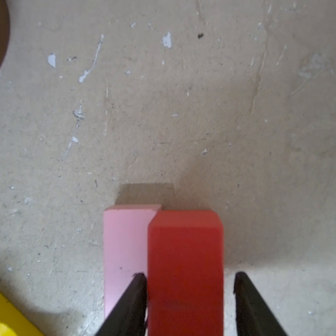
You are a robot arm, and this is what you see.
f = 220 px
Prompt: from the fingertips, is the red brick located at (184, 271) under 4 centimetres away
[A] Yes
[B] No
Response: A

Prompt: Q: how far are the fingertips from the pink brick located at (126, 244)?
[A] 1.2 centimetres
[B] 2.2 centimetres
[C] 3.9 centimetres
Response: C

